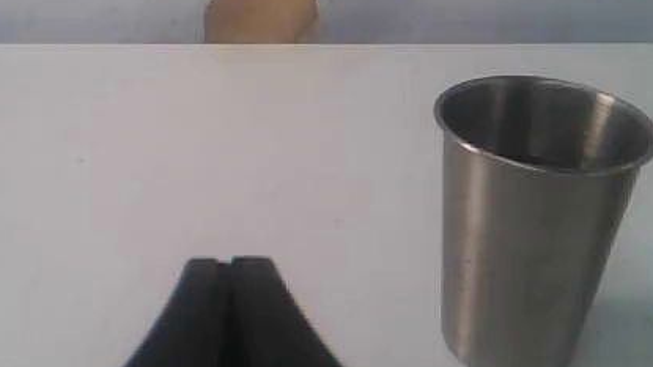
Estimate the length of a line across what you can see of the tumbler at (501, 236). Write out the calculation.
True span ≈ 13.9 cm
Edge pixels: (453, 353), (565, 81)
Span in pixels = sqrt((565 - 453)^2 + (353 - 81)^2) = 294 px
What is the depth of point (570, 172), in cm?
29.6
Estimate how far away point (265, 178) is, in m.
0.523
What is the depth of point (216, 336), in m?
0.091
